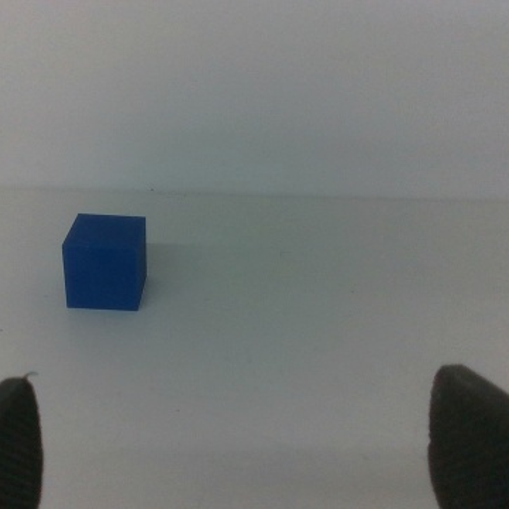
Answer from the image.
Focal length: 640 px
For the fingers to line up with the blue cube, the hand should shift 3.0 inches left.
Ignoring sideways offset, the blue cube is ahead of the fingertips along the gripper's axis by 11.9 inches.
